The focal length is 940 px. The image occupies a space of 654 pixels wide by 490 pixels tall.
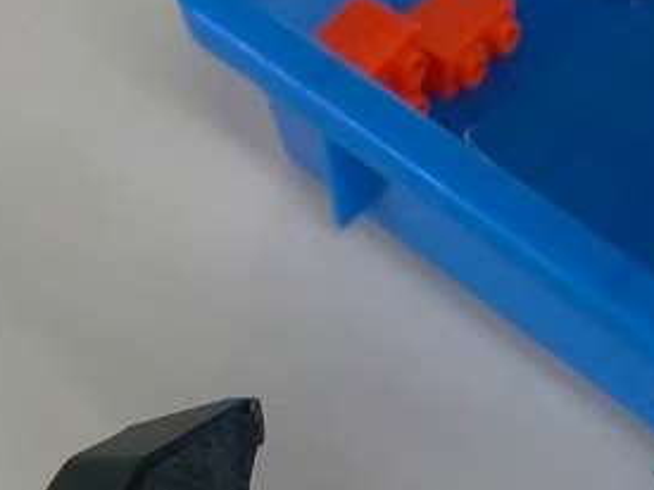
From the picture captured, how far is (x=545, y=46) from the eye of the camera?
0.264m

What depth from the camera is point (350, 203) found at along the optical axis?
8.87 inches

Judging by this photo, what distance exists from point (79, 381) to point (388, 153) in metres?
0.092

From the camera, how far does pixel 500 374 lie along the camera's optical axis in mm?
204

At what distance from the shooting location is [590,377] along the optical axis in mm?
198

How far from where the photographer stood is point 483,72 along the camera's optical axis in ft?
0.838

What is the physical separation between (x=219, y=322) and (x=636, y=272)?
104mm

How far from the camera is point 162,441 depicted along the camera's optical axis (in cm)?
8.3

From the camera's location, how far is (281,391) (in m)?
0.209

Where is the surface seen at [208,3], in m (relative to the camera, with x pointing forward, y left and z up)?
(0.201, 0.023, 0.048)

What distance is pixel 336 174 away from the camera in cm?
21.2

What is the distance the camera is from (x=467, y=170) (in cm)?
17.0

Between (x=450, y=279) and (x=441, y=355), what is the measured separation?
20mm

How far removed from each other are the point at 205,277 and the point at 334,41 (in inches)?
2.49

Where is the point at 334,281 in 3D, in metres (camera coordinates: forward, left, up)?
(0.224, -0.002, -0.009)

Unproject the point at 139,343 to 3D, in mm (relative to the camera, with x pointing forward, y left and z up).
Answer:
(222, 42, -23)
